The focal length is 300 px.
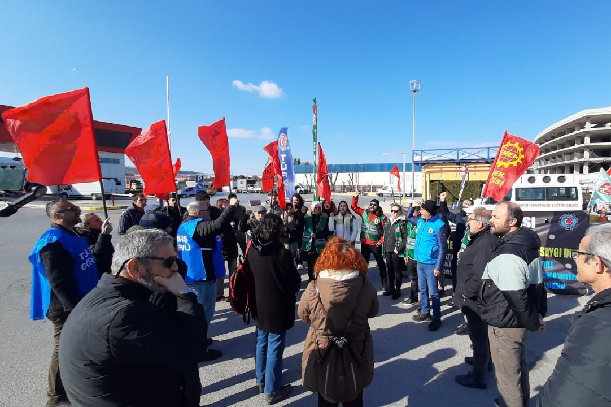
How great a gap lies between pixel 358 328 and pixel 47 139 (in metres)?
4.05

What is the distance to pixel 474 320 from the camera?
9.77 feet

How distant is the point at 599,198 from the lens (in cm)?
1154

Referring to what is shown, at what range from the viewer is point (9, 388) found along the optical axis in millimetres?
2928

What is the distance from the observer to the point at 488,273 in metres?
2.53

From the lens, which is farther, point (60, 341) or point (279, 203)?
point (279, 203)

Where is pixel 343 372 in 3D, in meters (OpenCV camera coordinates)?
(0.26, 1.18, 2.09)

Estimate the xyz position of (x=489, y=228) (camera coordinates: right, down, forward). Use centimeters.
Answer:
(197, 27, 321)

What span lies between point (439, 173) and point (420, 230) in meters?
23.7

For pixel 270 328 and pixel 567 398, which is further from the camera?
pixel 270 328

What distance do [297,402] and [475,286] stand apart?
1.99 metres

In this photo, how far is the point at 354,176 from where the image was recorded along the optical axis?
59.5m

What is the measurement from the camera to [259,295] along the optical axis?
109 inches

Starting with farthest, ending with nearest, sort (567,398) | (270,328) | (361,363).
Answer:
(270,328)
(361,363)
(567,398)

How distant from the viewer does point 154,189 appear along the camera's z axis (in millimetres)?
4746

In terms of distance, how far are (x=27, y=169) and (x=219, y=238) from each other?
224cm

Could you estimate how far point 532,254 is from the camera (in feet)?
7.95

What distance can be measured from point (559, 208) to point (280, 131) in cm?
1100

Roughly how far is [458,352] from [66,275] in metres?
4.22

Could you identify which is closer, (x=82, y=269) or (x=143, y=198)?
(x=82, y=269)

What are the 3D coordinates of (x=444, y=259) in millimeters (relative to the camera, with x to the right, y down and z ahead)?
(1898, 769, 4098)

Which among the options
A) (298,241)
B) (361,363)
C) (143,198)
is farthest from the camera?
(298,241)

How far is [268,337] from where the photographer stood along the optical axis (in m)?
2.83
